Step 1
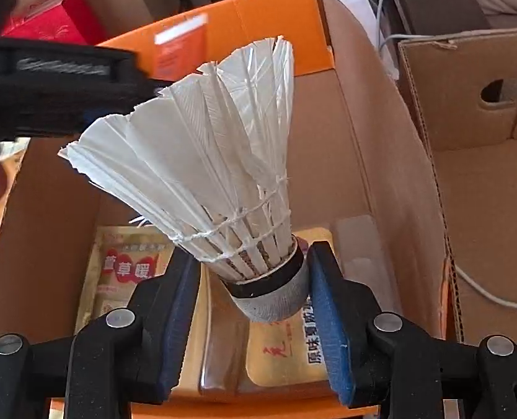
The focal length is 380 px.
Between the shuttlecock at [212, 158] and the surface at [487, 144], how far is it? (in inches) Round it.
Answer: The shuttlecock at [212, 158] lies at a distance from the surface at [487, 144] of about 14 in.
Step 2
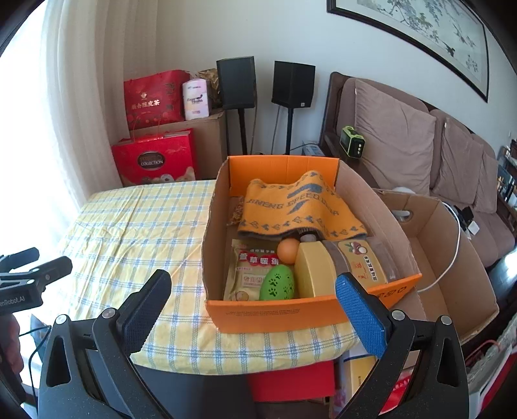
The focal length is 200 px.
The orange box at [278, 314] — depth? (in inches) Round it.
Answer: Relative to the camera, the orange box at [278, 314] sits at a depth of 7 in.
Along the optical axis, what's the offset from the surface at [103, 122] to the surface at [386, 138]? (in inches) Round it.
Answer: From the viewpoint, the surface at [386, 138] is farther than the surface at [103, 122] by approximately 10 in.
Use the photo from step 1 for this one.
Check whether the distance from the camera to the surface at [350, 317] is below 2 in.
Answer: no
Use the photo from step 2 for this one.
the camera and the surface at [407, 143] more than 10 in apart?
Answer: yes
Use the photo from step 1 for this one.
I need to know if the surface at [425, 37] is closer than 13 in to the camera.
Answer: yes
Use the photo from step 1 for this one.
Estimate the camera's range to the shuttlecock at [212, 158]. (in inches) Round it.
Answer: Along the camera's viewing axis, the shuttlecock at [212, 158] is 4 in out.
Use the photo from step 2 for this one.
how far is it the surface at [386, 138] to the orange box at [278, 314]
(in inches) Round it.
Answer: The estimated distance from the orange box at [278, 314] to the surface at [386, 138] is 35 in.
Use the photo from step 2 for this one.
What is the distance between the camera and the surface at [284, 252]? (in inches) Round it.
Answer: From the lens, the surface at [284, 252] is about 11 in away.
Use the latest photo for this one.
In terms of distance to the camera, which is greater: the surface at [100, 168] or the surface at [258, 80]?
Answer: Looking at the surface at [100, 168] and the surface at [258, 80], the one further back is the surface at [258, 80].
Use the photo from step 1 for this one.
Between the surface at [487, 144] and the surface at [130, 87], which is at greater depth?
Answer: Of the pair the surface at [487, 144] and the surface at [130, 87], the one farther out is the surface at [487, 144].
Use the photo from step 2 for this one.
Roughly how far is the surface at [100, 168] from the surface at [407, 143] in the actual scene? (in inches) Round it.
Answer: distance from the surface at [100, 168] to the surface at [407, 143] is roughly 50 in
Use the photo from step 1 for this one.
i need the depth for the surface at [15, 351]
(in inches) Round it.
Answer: Looking through the camera, the surface at [15, 351] is about 3 in away.
